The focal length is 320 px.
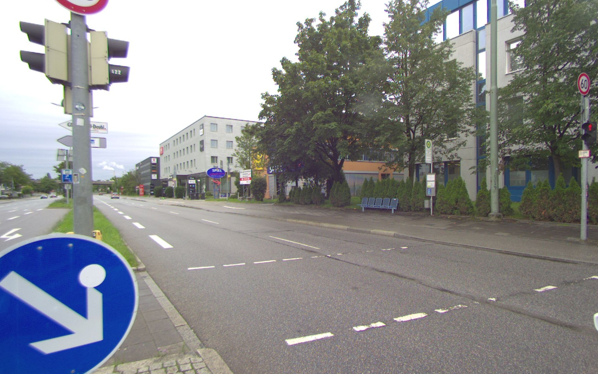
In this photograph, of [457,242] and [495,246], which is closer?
[495,246]

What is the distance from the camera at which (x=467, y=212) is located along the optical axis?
13.9 metres

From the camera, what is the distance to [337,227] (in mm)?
13102

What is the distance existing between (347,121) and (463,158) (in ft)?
28.9

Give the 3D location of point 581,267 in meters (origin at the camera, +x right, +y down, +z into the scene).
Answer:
(5.54, 1.52, 6.15)

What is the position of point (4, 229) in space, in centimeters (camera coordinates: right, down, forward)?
(-1166, 164, 1269)

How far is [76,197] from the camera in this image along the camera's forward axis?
3371 mm

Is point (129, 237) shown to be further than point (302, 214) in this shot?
No

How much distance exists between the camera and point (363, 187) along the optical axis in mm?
19029

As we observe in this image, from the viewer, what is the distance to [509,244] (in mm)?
8440

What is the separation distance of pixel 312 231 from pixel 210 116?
5575 centimetres

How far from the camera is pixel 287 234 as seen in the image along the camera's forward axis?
10999 mm

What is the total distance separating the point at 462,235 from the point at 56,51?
34.6 ft

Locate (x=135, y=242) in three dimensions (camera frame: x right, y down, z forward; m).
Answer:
(-4.86, 1.58, 9.47)

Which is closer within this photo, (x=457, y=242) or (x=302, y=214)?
(x=457, y=242)

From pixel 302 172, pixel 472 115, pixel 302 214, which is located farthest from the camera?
pixel 302 172

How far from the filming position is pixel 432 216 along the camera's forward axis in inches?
556

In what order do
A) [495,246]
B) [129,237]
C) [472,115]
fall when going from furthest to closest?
[472,115]
[129,237]
[495,246]

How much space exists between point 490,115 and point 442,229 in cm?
533

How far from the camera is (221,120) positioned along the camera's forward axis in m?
63.9

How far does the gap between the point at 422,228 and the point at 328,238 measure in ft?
11.8

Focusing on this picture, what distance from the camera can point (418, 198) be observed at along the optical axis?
624 inches

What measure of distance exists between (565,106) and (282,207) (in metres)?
16.1
